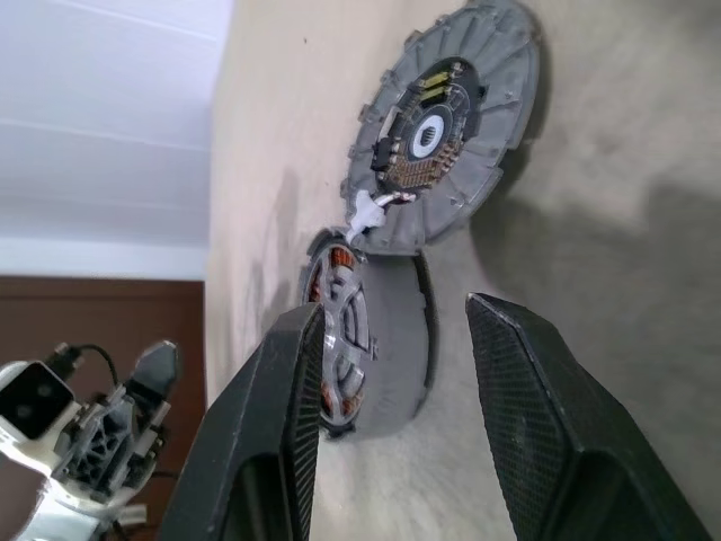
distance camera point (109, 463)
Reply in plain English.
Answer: Point (109, 463) lies at roughly 28.6 cm from the camera.
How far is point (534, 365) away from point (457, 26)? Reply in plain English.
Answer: The 3D distance between point (534, 365) and point (457, 26) comes to 10.5 cm.
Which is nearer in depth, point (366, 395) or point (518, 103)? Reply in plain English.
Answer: Of point (366, 395) and point (518, 103), the shallower in depth is point (518, 103).
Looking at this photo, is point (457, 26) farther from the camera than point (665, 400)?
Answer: yes
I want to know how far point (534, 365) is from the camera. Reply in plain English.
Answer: Point (534, 365) appears at a camera distance of 6.9 cm.
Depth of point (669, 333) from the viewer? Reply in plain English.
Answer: Relative to the camera, point (669, 333) sits at a depth of 8.1 cm.
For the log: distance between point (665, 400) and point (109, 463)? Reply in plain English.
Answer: The 3D distance between point (665, 400) and point (109, 463) comes to 31.4 cm.
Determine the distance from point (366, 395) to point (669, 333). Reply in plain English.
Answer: The direct distance between point (366, 395) and point (669, 333) works out to 8.9 cm.
